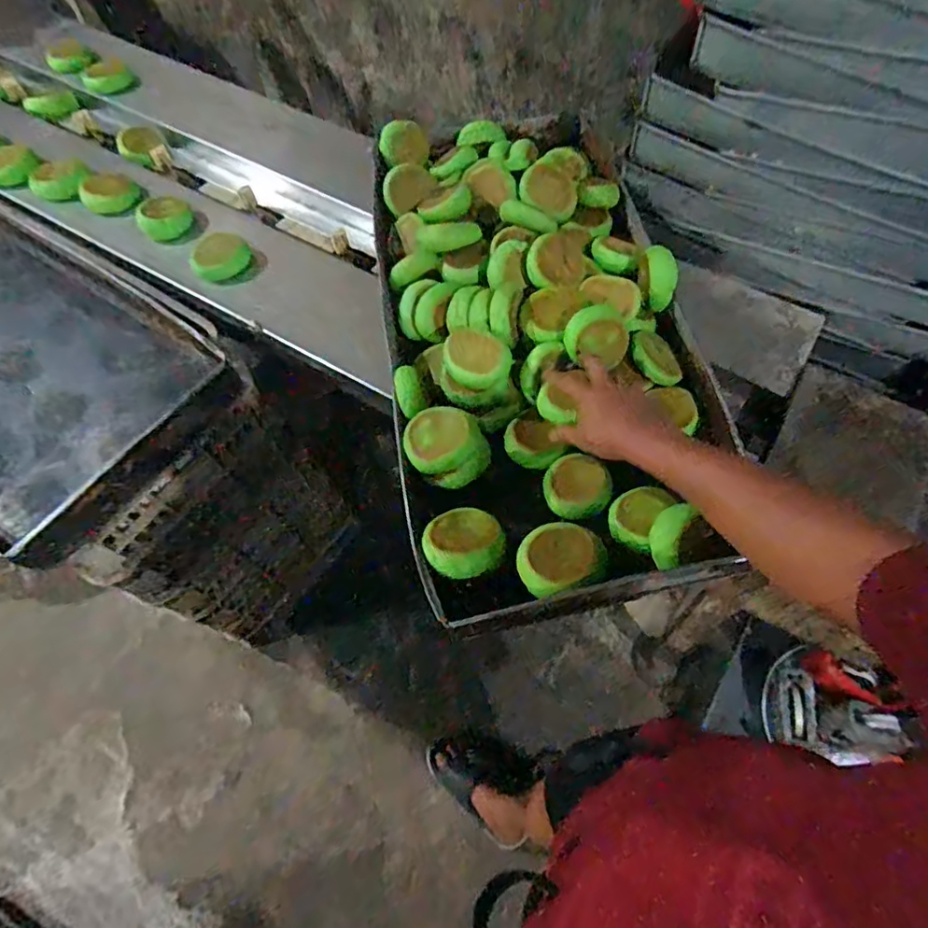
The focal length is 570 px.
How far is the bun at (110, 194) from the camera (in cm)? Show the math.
Edge pixels: (78, 194), (144, 194)
True size ≈ 11.0 cm
Apparent size = 144 - 78 = 66 px
Distance = focal length × true size / apparent size = 570 × 11.0 / 66 = 95.0 cm
